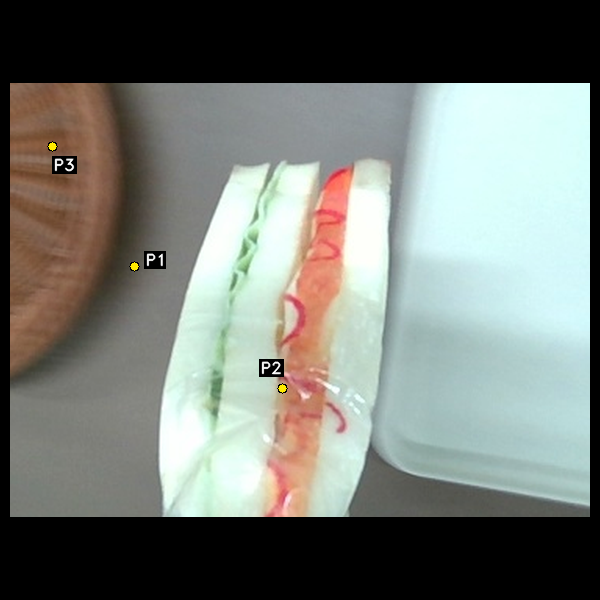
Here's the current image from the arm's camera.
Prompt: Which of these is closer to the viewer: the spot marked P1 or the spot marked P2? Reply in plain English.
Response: The spot marked P2, it seems.

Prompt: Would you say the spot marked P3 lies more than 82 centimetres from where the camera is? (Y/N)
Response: N.

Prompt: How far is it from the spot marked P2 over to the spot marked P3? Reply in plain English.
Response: roughly 32.6 centimetres

